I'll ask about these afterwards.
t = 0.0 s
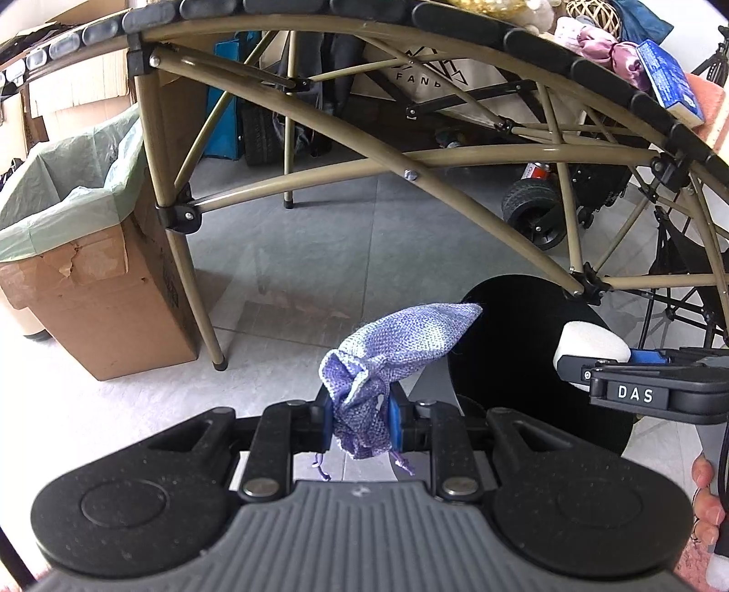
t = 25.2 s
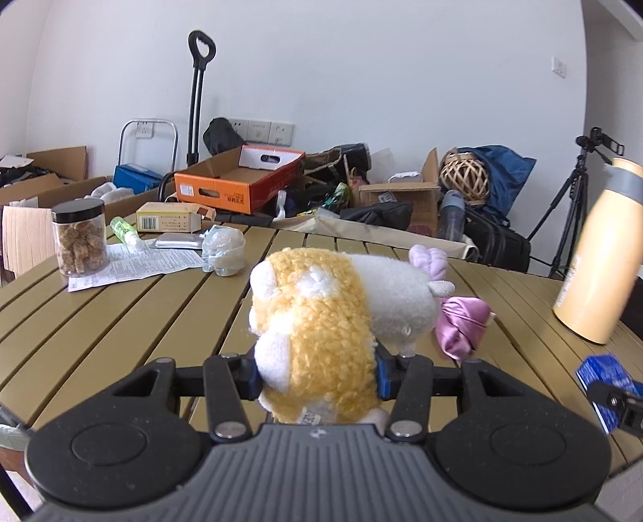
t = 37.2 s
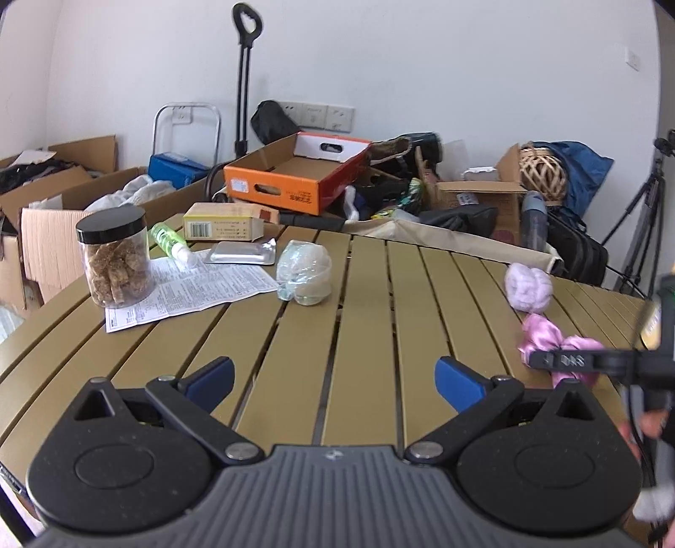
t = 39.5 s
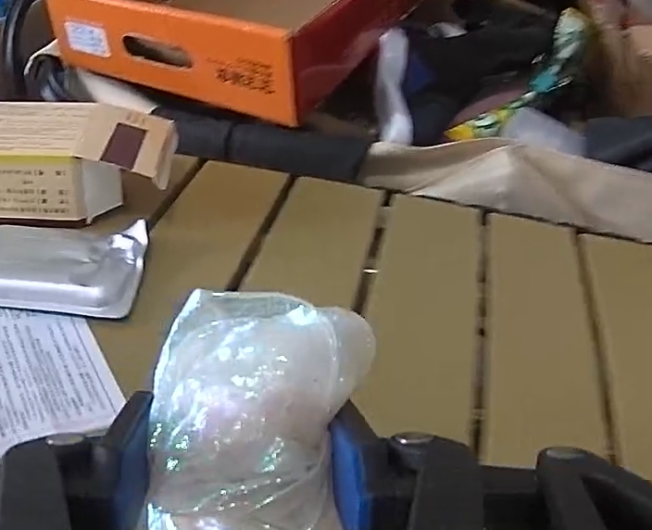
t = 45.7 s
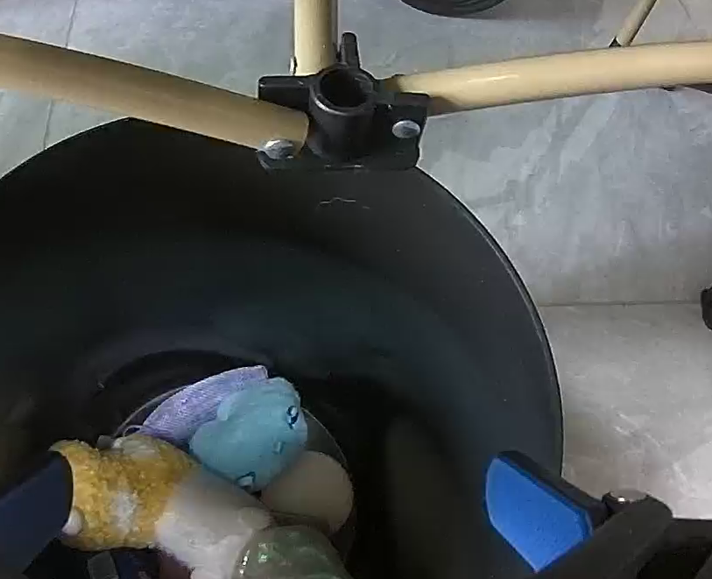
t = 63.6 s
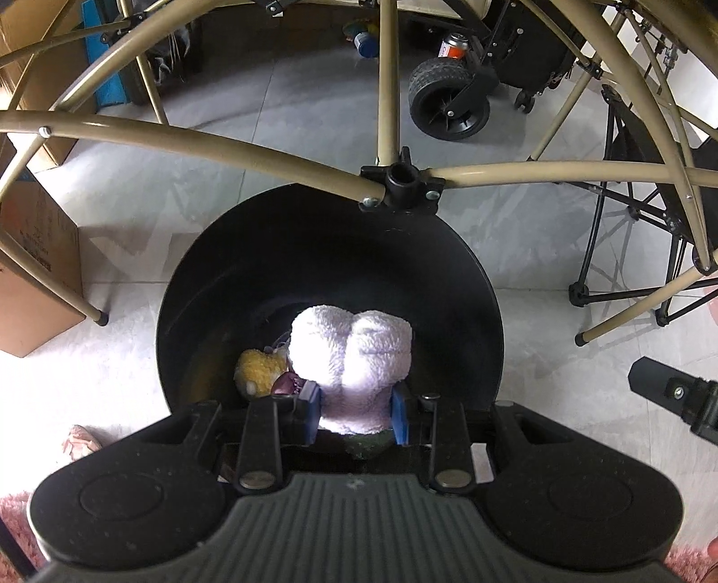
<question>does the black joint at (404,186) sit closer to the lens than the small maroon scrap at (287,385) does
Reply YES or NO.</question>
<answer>YES</answer>
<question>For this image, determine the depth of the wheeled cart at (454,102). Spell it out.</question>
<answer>Fifty-five centimetres</answer>
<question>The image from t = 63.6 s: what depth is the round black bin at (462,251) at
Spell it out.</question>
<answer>Twenty-two centimetres</answer>
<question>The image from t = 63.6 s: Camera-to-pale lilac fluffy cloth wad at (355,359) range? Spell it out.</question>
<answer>Thirteen centimetres</answer>
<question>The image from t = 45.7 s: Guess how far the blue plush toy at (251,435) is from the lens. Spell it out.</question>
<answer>Thirty-eight centimetres</answer>
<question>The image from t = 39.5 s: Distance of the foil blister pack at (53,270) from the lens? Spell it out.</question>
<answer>Thirty-one centimetres</answer>
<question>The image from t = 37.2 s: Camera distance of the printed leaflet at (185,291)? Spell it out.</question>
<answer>Thirty-four centimetres</answer>
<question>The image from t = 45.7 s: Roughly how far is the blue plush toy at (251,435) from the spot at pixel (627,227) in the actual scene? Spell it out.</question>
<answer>Forty-two centimetres</answer>
